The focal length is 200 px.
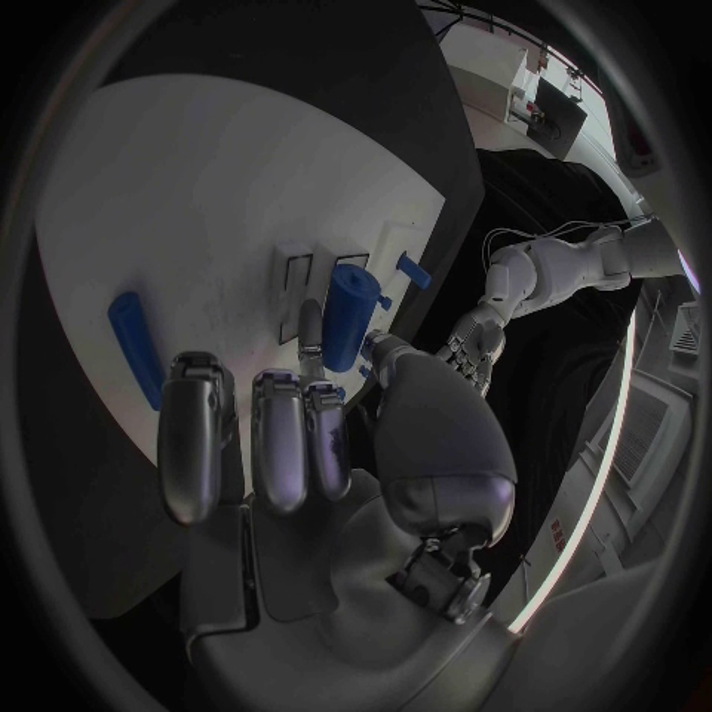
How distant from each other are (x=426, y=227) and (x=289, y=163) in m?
0.23

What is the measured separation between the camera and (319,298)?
136mm

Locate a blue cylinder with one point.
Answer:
(349, 313)

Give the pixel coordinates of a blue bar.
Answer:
[135, 344]

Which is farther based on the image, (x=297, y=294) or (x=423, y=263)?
(x=423, y=263)

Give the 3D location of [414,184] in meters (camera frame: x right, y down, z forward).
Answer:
(0.064, -0.136, 0.167)

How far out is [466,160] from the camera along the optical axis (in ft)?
0.76

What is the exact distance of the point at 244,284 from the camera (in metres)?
0.10

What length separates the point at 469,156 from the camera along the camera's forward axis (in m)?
0.23

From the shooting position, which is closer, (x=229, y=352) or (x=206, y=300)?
(x=206, y=300)

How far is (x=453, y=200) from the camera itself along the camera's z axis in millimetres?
278

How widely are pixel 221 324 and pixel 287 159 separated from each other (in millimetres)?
77

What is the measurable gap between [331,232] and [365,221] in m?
0.04

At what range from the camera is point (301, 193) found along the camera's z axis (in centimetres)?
9.3

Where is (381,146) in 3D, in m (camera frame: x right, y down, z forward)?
(0.022, -0.118, 0.111)

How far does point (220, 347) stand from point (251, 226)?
59 mm

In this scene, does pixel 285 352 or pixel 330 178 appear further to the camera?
pixel 285 352

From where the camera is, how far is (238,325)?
0.11 m

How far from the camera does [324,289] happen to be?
134 millimetres
